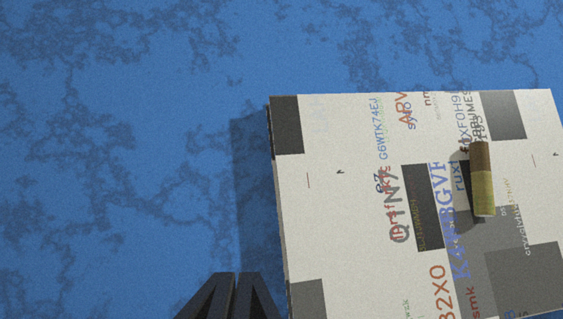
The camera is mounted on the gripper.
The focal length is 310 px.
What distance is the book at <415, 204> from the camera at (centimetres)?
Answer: That's 18.0 centimeters.
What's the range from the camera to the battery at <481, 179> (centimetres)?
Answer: Roughly 18.2 centimeters.
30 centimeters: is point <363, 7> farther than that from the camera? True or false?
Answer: false
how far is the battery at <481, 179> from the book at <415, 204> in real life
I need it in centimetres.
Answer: They're about 4.2 centimeters apart.
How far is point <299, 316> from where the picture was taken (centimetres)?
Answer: Estimated at 15.3 centimeters.
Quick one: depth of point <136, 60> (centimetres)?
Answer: 17.9 centimeters from the camera.
